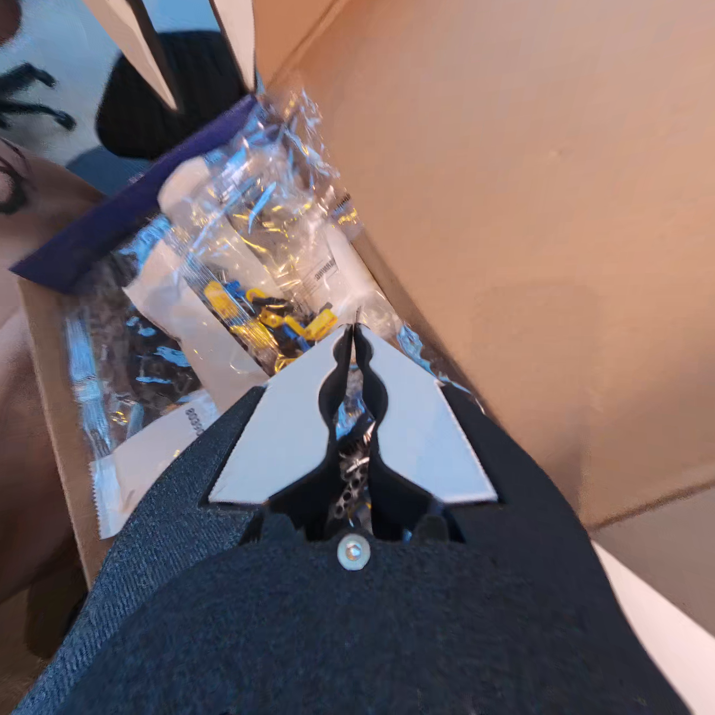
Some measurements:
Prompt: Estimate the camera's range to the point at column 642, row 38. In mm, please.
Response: 120 mm

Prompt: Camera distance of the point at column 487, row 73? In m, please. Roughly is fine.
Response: 0.15 m

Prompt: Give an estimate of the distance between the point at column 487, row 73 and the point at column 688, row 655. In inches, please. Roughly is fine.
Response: 9 in

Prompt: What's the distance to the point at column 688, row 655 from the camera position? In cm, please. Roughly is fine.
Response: 8 cm

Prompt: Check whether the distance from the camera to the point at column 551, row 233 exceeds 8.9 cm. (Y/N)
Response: Y

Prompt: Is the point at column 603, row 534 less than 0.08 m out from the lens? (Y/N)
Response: N

